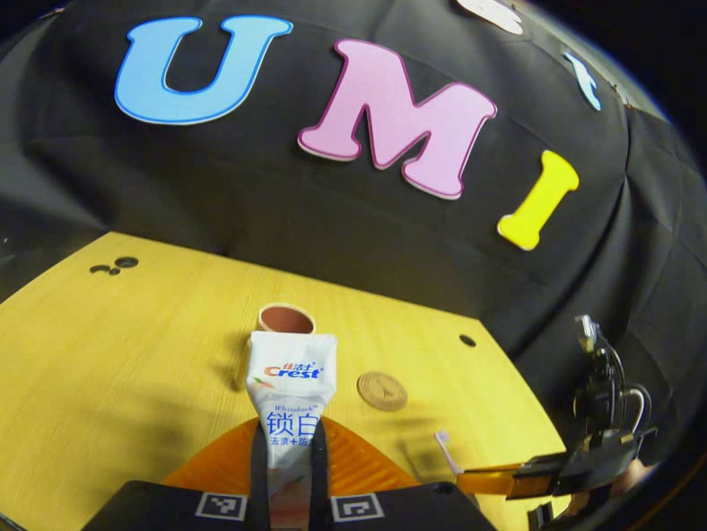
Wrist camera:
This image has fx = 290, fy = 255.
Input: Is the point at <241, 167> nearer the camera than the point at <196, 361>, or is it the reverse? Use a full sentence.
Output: Comparing how far the point at <241, 167> and the point at <196, 361> are from the camera, the nearer is the point at <196, 361>.
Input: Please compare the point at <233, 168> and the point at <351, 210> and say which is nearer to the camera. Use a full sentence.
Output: The point at <233, 168> and the point at <351, 210> differ in depth, and the closer of them is the point at <233, 168>.
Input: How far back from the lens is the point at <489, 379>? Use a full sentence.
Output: The scene depth at the point at <489, 379> is 56 cm.
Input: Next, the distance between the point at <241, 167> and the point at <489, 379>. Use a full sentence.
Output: A straight line from the point at <241, 167> to the point at <489, 379> would be 73 cm long.
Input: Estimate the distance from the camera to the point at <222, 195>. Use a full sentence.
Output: Relative to the camera, the point at <222, 195> sits at a depth of 53 cm.
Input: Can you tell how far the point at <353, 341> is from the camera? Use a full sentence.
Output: The depth of the point at <353, 341> is 52 cm.
